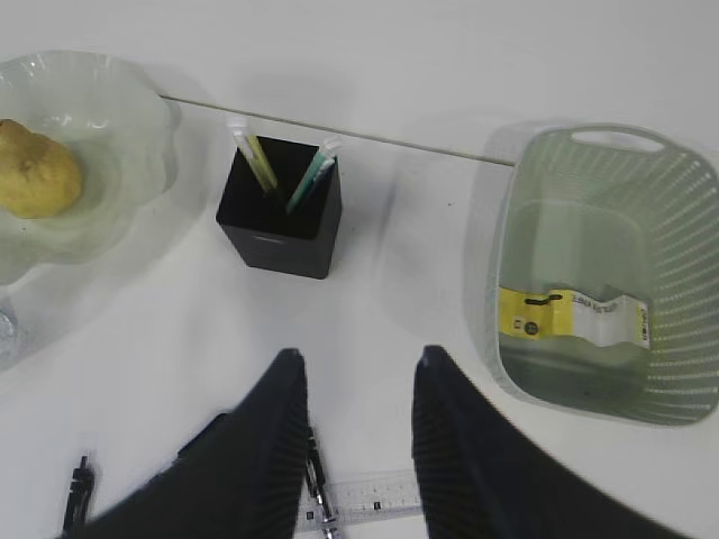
**Would the basket at column 610, row 218 remain out ahead of the end effector after it moves 6 inches forward?
[a] Yes
[b] No**
a

**Is the basket at column 610, row 218 located on the left relative to the gripper in this image?
[a] No
[b] Yes**
a

